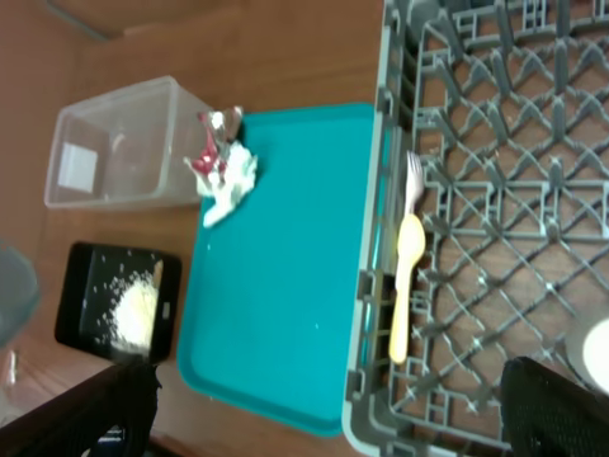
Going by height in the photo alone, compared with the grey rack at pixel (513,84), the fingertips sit lower.
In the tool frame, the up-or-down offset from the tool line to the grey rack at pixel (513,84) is 2.7 cm up.
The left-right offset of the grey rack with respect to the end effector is 19.8 cm to the right.
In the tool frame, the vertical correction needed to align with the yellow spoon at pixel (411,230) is 11.1 cm down.
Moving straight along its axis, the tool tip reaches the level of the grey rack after 39.4 cm.
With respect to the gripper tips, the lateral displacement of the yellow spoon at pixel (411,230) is 8.6 cm to the right.
